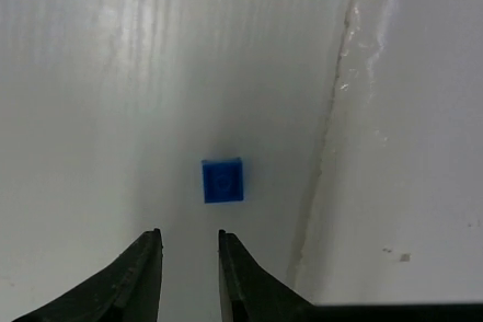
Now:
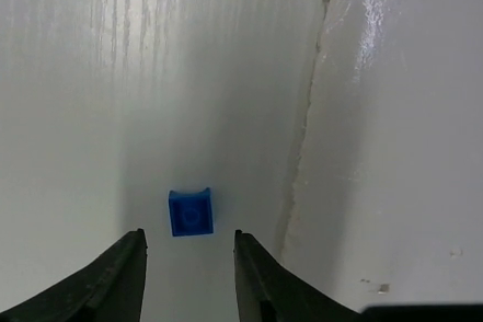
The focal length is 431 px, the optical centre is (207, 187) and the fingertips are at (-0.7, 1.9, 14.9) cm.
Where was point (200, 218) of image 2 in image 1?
[232, 185]
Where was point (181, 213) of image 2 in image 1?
[213, 180]
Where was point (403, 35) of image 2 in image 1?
[429, 13]
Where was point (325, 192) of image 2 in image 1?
[350, 161]
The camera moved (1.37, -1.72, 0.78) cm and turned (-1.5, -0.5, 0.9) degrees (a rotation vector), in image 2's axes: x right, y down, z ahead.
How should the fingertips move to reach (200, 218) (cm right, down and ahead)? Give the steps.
In image 1: (232, 185)
Lens distortion: small
Without the rotation = (232, 185) rotated by (1.5, 0.5, -0.9) degrees = (236, 173)
Parallax in y = 173 - 218 = -45 px
Pixels from centre = 173 - 187 = -14 px
Depth = (focal length * move down - pixels from centre * move ahead) / parallax = (431 * (-1.72) - (-14) * 0.78) / (-45) = (-741.32 - (-10.92)) / (-45) = -730.4 / (-45) = 16.2 cm
Right of the camera = (x - centre x) * depth / focal length = (200 - 207) * 16.2 / 431 = -0.3 cm
Down from the camera = (y - centre y) * depth / focal length = (218 - 187) * 16.2 / 431 = 1.2 cm
From the fingertips = (right, down, depth) - fingertips = (-0.3, 1.2, 16.2) - (-0.7, 1.9, 14.9) = (0.4, -0.7, 1.3) cm
Between the fingers? maybe
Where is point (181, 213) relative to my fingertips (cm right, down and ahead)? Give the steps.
In image 1: (213, 180)
Lens distortion: small
Without the rotation = (213, 180) rotated by (1.5, 0.5, -0.9) degrees = (217, 169)
Parallax in y = 169 - 213 = -44 px
Pixels from centre = 169 - 187 = -18 px
Depth = (focal length * move down - pixels from centre * move ahead) / parallax = (431 * (-1.72) - (-18) * 0.78) / (-44) = (-741.32 - (-14.04)) / (-44) = -727.28 / (-44) = 16.5 cm
Right of the camera = (x - centre x) * depth / focal length = (181 - 207) * 16.5 / 431 = -1.0 cm
Down from the camera = (y - centre y) * depth / focal length = (213 - 187) * 16.5 / 431 = 1.0 cm
From the fingertips = (right, down, depth) - fingertips = (-1.0, 1.0, 16.5) - (-0.7, 1.9, 14.9) = (-0.3, -0.9, 1.6) cm
Between the fingers? no
